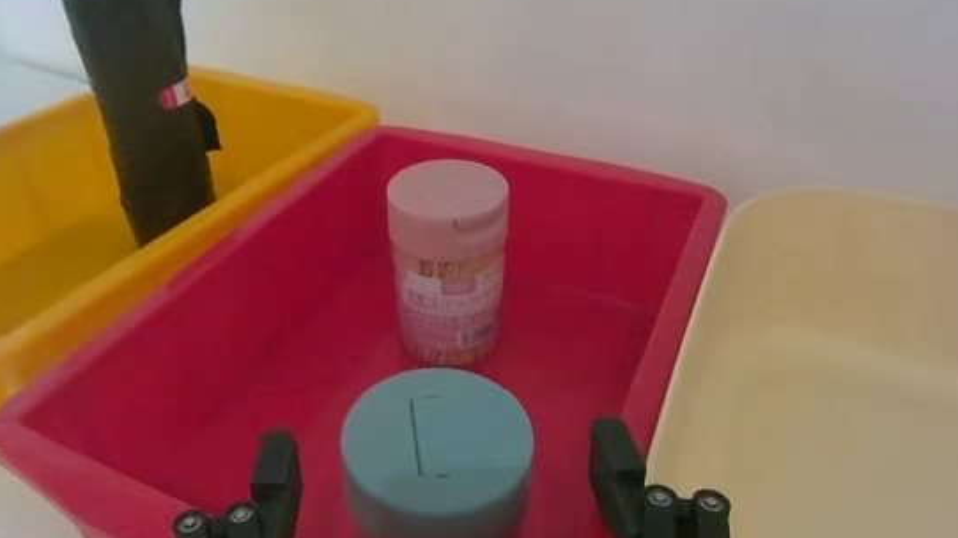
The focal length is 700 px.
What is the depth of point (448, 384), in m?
0.190
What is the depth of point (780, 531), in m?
0.249
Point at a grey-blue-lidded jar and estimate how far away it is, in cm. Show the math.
Location: (440, 445)
Endpoints: (346, 485), (528, 473)
Apparent size = sqrt((528 - 346)**2 + (485 - 473)**2) = 182 px
Actual size ~ 4.5 cm
Depth = focal length * actual size / apparent size = 700 * 4.5 / 182 = 17.3 cm
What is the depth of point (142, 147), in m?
0.344
